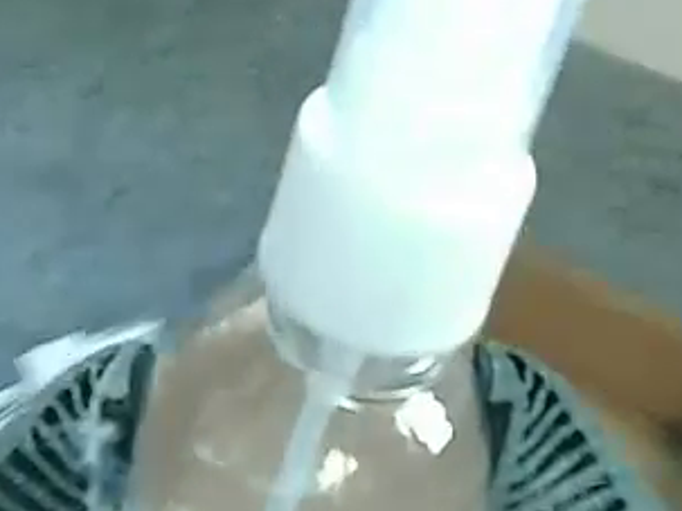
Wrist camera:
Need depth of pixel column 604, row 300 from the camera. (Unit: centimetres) The camera is 31.5 centimetres from pixel column 604, row 300.
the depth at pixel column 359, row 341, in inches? Roughly 4.1 inches from the viewpoint.
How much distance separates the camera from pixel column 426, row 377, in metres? Approximately 0.110 metres.
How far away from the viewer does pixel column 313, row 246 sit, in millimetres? About 103 millimetres.
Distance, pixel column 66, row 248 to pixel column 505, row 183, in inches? Around 11.4 inches, point to point.
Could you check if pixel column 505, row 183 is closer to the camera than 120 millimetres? Yes
